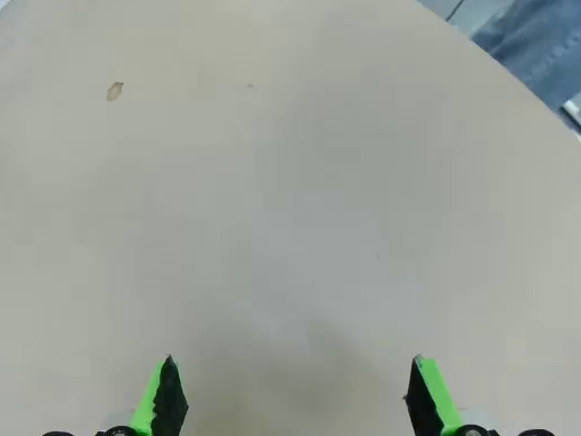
Estimate the camera's range to the surface at <383, 360>. Answer in cm.

24.9 cm

Estimate the camera's range to the surface at <98, 241>. Answer in cm.

24.3 cm

Estimate the camera's range to the surface at <125, 294>. Answer in cm.

23.8 cm

